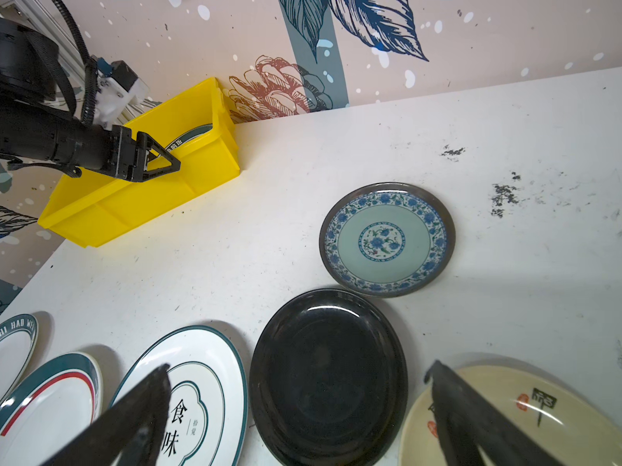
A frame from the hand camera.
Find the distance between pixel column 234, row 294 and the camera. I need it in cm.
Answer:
34.8cm
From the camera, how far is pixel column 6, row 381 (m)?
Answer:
0.388m
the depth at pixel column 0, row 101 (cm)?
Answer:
25.7cm
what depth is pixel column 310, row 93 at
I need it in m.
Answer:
0.534m
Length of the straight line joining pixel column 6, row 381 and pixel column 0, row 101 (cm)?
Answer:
39.5cm
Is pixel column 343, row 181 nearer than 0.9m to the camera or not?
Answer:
yes
